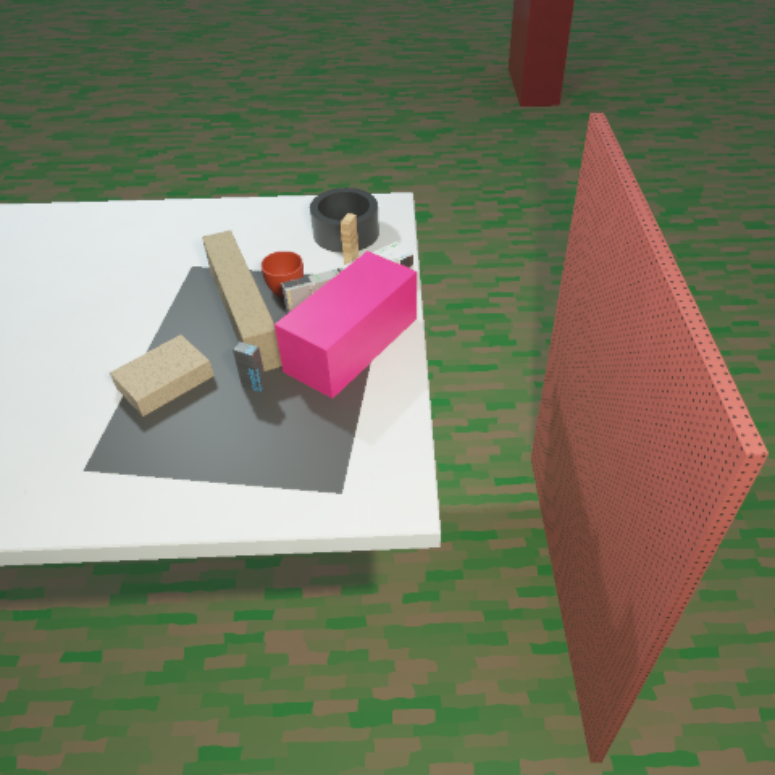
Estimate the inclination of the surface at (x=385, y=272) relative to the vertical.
90°

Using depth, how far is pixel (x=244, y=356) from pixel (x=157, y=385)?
0.11m

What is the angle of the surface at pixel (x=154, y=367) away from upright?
90°

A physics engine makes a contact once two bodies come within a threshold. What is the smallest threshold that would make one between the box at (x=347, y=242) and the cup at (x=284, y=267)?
0.07m

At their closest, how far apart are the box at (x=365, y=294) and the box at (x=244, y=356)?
0.03m

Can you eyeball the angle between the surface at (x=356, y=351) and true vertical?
0°

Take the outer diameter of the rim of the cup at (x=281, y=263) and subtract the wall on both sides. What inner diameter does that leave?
0.05m

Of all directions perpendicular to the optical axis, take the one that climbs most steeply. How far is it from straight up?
46°

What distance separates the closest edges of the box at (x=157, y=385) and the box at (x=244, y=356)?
0.04m

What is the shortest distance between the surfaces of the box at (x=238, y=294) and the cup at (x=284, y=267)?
0.02m

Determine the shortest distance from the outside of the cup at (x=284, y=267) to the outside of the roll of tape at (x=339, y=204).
0.08m

